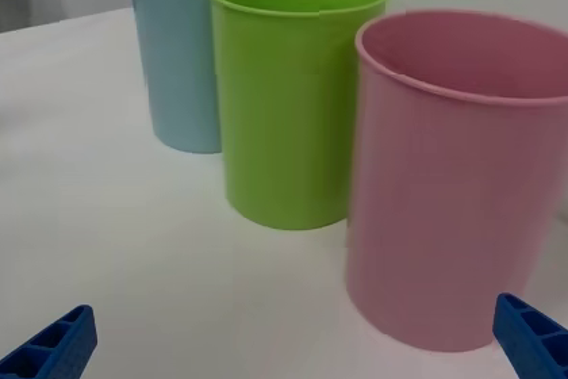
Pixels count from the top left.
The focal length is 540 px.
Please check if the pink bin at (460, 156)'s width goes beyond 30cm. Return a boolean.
false
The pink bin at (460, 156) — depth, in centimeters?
It's roughly 31.6cm from the lens.
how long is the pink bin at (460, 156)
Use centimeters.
26.3cm, roughly.
